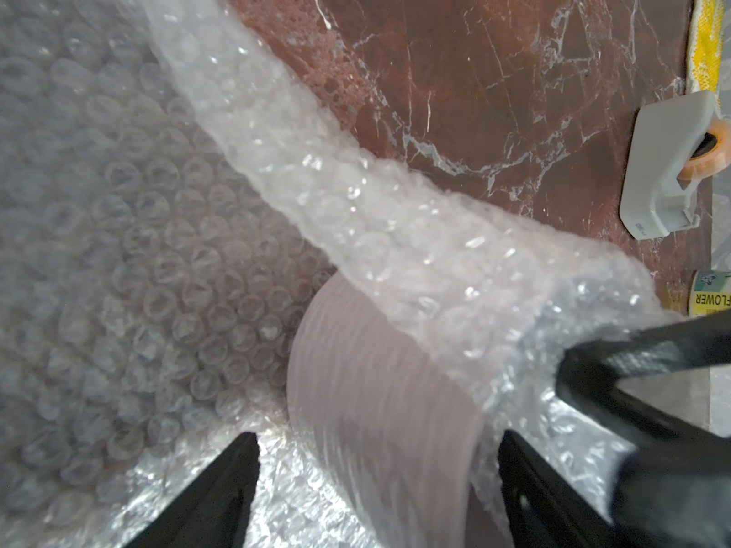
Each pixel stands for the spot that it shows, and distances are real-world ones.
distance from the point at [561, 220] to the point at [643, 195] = 10 centimeters
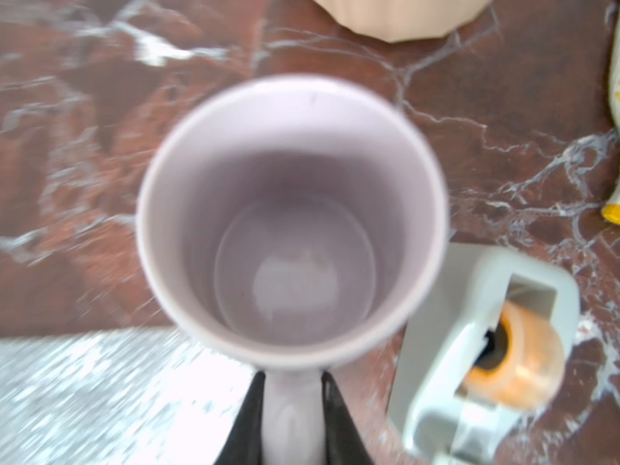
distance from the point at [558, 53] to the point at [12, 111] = 39 centimeters
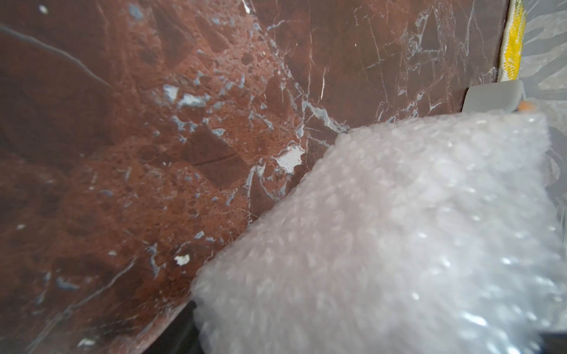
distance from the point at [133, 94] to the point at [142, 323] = 9 centimeters
